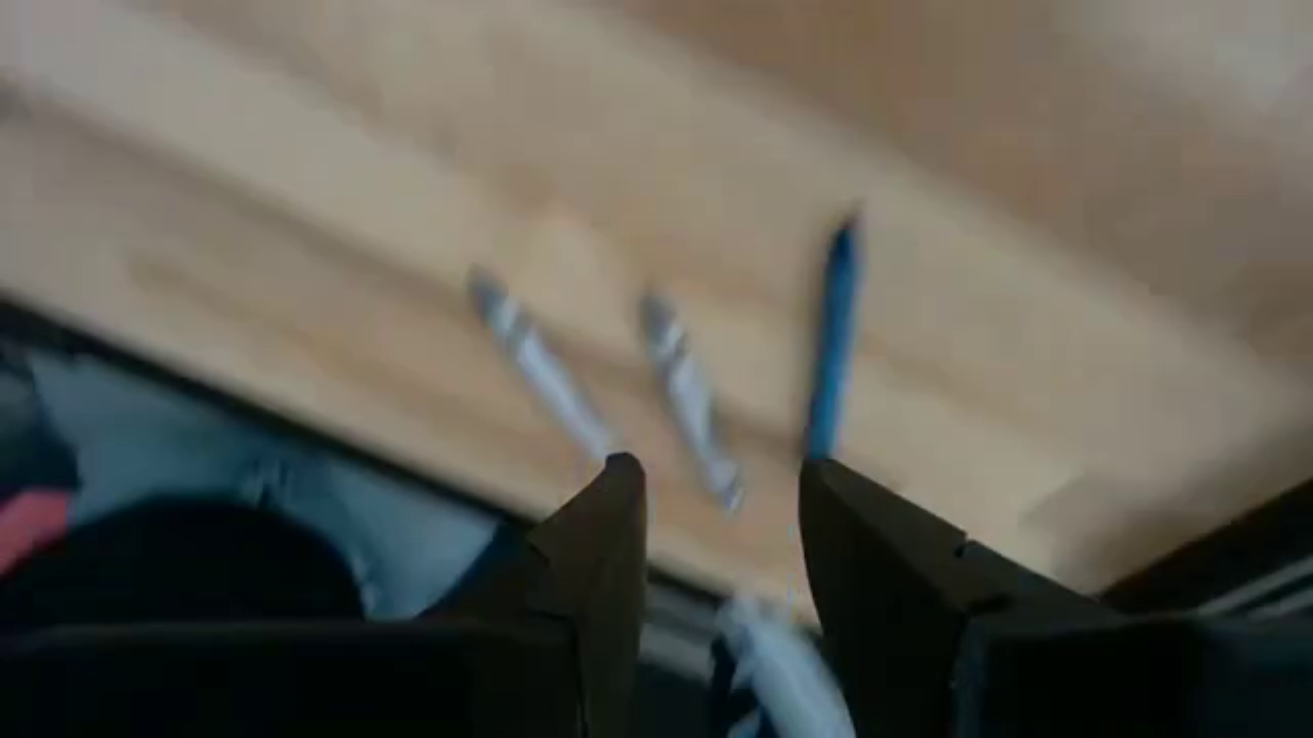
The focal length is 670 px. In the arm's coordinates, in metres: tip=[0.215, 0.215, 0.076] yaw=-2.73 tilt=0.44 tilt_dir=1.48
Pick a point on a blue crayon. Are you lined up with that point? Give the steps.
Blue crayon: at (846, 255)
Going straight down, the gripper lands at: (784, 228)
Error right in the picture ≈ 0.017 m
Error up in the picture ≈ -0.005 m
Picture right, in the arm's axes = (cos(yaw), sin(yaw)) = (cos(-2.73), sin(-2.73)) = (-0.916, -0.400)
Picture up, in the arm's axes = (-sin(yaw), cos(yaw)) = (0.400, -0.916)
Move = error right × picture right + error up × picture up = 0.017 × (-0.916, -0.400) + (-0.005) × (0.400, -0.916) = (-0.018, -0.002) m
New position = tip + move = (0.215, 0.215) + (-0.018, -0.002) = (0.197, 0.213) m
Length of the move = √((-0.018)² + (-0.002)²) = 0.018 m
Lined up (within 0.02 m)? 0.018 < 0.02, so yes
